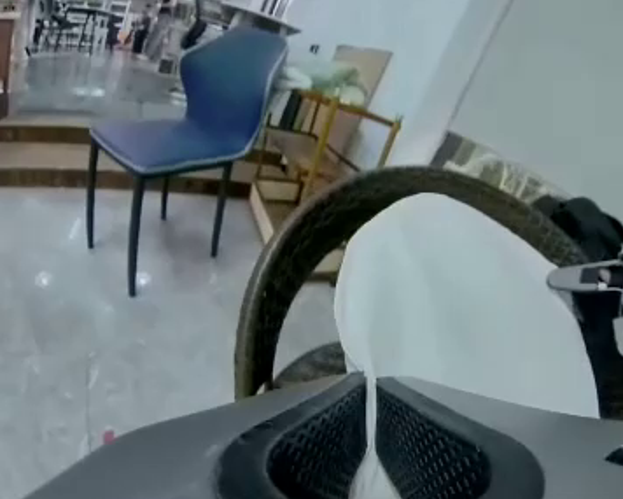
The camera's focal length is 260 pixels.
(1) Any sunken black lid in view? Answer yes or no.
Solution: no
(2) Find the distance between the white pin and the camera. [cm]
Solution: I can't see the white pin here.
(3) Give a pixel on a blue chair, and its distance along the optical axis in cm.
Solution: (200, 123), 89.8 cm
(4) Distance of the spot at pixel (266, 189) relative to the spot at pixel (464, 195)? [cm]
Solution: 112.1 cm
